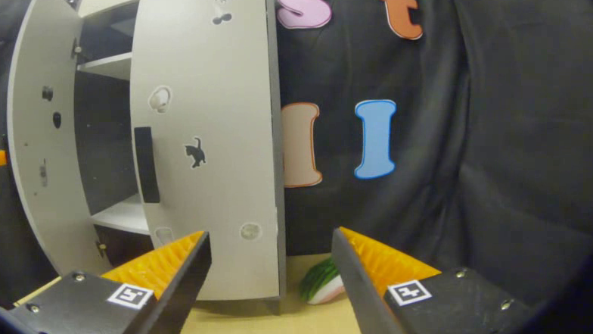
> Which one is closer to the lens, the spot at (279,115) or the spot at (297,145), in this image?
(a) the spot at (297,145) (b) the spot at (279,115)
b
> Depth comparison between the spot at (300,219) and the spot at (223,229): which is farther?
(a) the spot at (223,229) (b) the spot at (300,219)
b
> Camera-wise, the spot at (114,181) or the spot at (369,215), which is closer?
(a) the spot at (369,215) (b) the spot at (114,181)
b
